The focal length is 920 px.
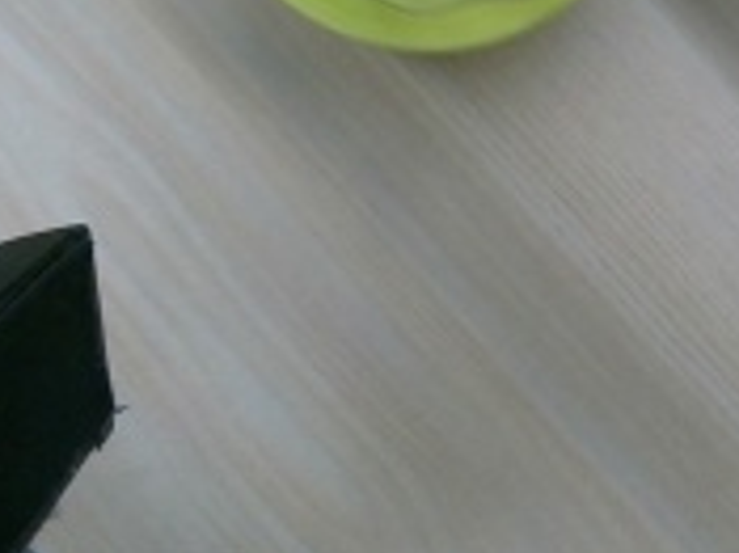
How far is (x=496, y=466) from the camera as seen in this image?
0.213 m

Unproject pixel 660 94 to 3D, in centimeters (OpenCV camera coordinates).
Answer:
(6.8, -4.2, 20.5)

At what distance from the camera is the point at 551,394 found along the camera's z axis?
8.31 inches

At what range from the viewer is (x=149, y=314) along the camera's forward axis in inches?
8.52

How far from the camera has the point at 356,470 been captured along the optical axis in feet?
0.706

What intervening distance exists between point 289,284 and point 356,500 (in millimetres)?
52

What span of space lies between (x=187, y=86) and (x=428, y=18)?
0.070 m

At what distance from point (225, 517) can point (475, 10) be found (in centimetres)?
12.7

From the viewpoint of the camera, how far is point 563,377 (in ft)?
0.691

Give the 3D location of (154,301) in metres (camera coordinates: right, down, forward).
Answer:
(-0.048, 0.005, 0.216)

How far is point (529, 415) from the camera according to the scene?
0.694ft

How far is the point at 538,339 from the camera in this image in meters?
0.210

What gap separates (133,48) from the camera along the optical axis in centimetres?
21.3

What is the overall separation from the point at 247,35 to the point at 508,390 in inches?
3.98

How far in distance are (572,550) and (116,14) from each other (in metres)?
0.162

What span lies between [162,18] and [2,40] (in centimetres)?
3.7

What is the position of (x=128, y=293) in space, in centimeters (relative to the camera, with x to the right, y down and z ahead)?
(-5.4, 0.3, 21.6)

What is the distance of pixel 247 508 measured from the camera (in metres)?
0.218
